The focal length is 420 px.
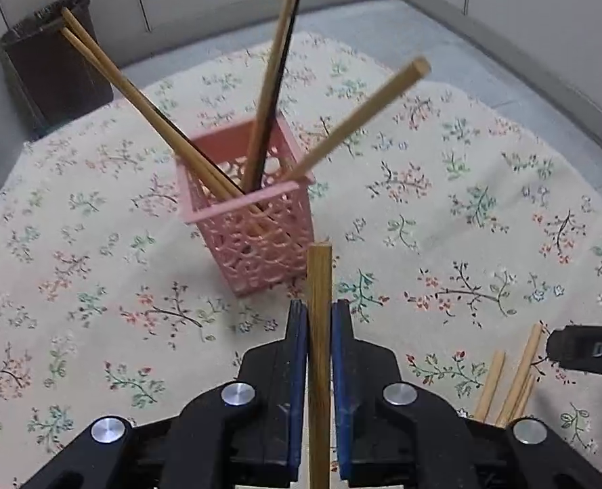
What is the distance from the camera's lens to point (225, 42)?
111.9 centimetres

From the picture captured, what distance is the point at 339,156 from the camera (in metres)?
0.39

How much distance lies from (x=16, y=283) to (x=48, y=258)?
0.141ft

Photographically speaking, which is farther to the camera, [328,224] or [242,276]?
[328,224]

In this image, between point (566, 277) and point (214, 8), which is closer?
point (566, 277)

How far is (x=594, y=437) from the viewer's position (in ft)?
0.67

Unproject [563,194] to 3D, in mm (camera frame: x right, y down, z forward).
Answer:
(241, -42, 327)

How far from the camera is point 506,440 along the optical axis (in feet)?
0.20

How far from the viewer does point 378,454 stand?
0.209 ft

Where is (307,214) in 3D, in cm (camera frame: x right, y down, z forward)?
(0.4, -1.9, 26.0)

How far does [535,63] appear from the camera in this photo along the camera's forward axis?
805mm

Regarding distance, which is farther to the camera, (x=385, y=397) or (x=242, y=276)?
(x=242, y=276)

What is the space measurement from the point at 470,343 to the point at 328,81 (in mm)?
329

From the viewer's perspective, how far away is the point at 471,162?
361mm

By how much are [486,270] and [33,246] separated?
41.5 centimetres

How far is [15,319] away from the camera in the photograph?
0.31 m

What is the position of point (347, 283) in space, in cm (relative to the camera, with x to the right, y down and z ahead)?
(3.4, 2.9, 30.6)

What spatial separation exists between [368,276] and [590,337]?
17.6cm

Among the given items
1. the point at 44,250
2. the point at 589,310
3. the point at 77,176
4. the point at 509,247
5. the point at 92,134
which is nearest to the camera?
the point at 589,310

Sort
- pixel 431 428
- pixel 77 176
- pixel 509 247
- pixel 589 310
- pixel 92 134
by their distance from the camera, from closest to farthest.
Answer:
pixel 431 428, pixel 589 310, pixel 509 247, pixel 77 176, pixel 92 134

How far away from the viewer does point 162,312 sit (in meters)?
0.31

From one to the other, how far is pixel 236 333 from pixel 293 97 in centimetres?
27.2

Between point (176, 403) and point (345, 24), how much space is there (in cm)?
117.5
